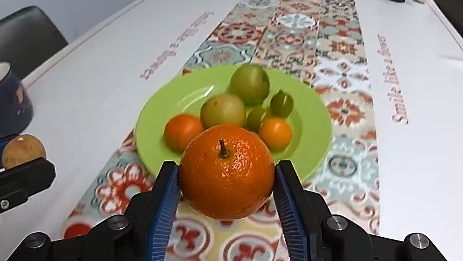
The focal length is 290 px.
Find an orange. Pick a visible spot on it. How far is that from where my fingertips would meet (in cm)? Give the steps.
Where the fingertips would meet: pixel (229, 170), depth ≈ 12.9 cm
Orange: pixel (226, 168), depth ≈ 9.9 cm
Ahead = object depth - fingertip depth = 9.9 - 12.9 = -3.0 cm
Right of the fingertips ≈ -0.1 cm
Down from the fingertips ≈ -0.9 cm
Total distance = √(ahead² + right² + down²) = √((-3.0)² + (-0.1)² + (-0.9)²) = 3.1 cm
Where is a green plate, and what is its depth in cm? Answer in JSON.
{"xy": [184, 95], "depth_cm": 36.5}
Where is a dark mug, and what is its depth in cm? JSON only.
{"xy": [1, 103], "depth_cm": 29.6}
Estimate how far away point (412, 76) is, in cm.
40.9
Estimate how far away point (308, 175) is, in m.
0.251
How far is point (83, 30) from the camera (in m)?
1.160
